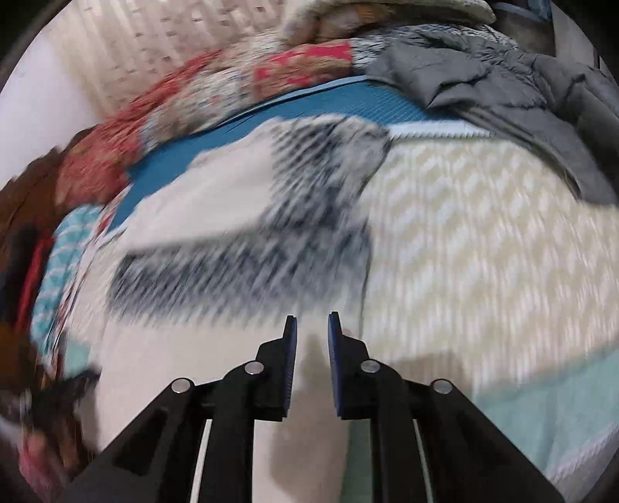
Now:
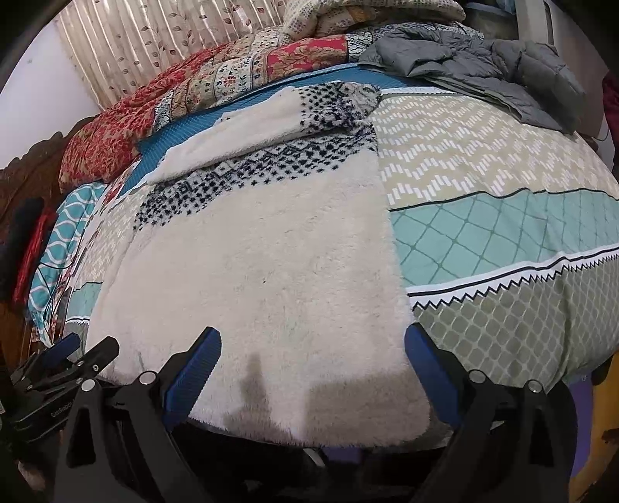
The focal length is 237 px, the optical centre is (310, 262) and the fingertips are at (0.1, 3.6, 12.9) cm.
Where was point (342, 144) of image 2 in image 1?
[316, 259]
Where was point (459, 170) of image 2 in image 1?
[480, 338]
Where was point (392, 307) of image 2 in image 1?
out of view
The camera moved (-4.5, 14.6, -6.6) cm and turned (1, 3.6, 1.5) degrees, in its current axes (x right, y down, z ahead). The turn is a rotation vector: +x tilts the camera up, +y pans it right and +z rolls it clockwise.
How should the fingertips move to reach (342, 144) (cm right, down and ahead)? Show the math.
Same point in image 1: (316, 259)
Lens distortion: too large to triangulate
Depth: about 26.2 cm
Right of the camera: about 3.8 cm
Down from the camera: about -14.4 cm
Offset = (right, down, depth) - fingertips = (3.8, -14.4, 26.2) - (0.1, 3.6, 12.9) = (3.7, -18.0, 13.3) cm
Between the fingers? no
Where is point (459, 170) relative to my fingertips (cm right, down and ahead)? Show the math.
Same point in image 1: (480, 338)
Lens distortion: too large to triangulate
Depth: about 19.7 cm
Right of the camera: about 15.4 cm
Down from the camera: about -9.5 cm
Offset = (right, down, depth) - fingertips = (15.4, -9.5, 19.7) - (0.1, 3.6, 12.9) = (15.3, -13.1, 6.8) cm
Between the fingers? no
